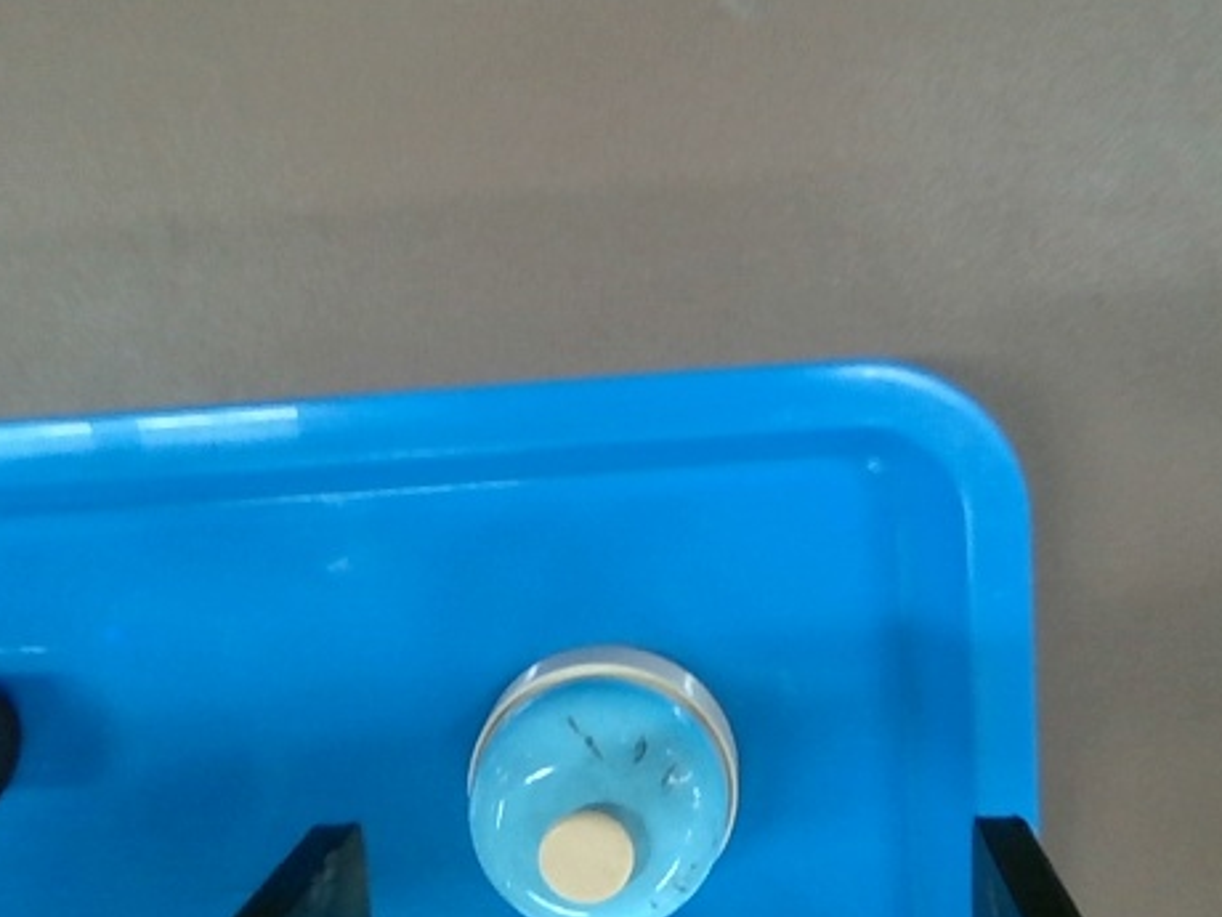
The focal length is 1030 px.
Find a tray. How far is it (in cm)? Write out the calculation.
Pixel: (256, 620)
Edge pixels: (25, 730), (1034, 730)
Span in the image = 1034 - 25 = 1009 px
Physical span: about 24.2 cm
Distance from the camera = focal length * physical span / span in the image = 1030 * 24.2 / 1009 = 24.7 cm
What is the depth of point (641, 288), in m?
0.24
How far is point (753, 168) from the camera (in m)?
0.24
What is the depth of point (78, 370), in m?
0.24
